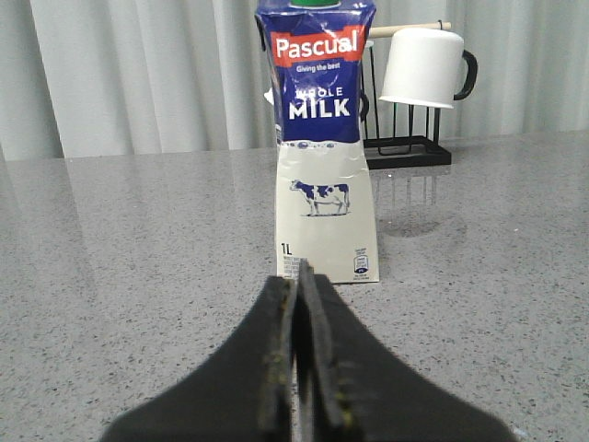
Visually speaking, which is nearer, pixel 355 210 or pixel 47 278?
pixel 355 210

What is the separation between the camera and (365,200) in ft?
0.994

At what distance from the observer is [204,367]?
71 millimetres

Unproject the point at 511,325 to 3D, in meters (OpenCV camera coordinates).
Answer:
(0.132, 0.075, 0.279)

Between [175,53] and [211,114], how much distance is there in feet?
0.370

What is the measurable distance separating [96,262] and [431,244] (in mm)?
288

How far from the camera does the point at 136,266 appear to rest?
0.381m

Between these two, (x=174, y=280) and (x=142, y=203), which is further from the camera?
(x=142, y=203)

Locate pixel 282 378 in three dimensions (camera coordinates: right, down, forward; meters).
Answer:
(-0.002, 0.026, 0.068)

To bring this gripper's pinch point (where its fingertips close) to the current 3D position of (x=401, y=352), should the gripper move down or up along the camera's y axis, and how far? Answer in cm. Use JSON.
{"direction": "down", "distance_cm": 5.2}

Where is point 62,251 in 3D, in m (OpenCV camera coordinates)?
(-0.214, 0.045, 0.421)

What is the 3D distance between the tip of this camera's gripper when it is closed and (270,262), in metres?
0.260

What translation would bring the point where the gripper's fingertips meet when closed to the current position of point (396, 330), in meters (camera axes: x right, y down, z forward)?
(0.063, 0.045, 0.164)

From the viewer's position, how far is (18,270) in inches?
15.31

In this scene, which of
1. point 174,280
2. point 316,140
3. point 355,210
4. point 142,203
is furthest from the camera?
point 142,203

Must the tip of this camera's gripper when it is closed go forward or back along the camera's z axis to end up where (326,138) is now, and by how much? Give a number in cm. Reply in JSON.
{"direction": "forward", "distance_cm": 16.4}

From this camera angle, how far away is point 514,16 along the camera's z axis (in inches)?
27.47

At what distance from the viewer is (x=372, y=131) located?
747 millimetres

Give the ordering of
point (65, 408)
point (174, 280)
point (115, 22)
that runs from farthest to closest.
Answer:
point (115, 22)
point (174, 280)
point (65, 408)

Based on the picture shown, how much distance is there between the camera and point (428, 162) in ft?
2.046

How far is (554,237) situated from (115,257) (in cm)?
38.0

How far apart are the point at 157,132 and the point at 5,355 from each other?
548mm

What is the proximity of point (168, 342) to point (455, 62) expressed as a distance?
458mm

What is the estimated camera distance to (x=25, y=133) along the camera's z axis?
2.560 feet

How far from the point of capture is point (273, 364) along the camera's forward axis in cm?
7.2

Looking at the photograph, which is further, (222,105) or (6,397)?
(222,105)

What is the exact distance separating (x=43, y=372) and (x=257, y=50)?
609 mm
